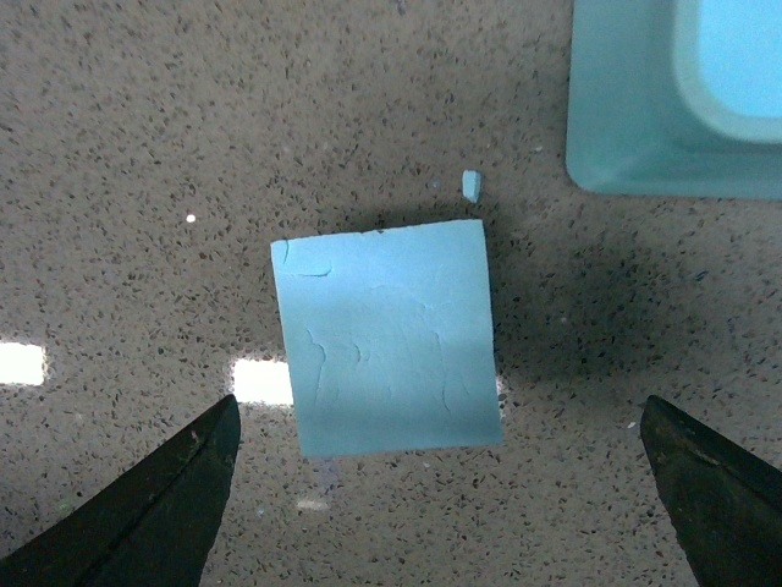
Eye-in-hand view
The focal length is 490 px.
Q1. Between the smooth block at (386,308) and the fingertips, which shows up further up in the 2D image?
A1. In the 2D image, the smooth block at (386,308) appears further up.

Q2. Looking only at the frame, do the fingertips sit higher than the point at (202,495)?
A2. Yes.

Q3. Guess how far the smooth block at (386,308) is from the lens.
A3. Maybe 0.130 metres.

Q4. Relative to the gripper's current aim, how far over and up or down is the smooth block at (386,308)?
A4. It needs 0.009 metres to the left and 0.003 metres up.

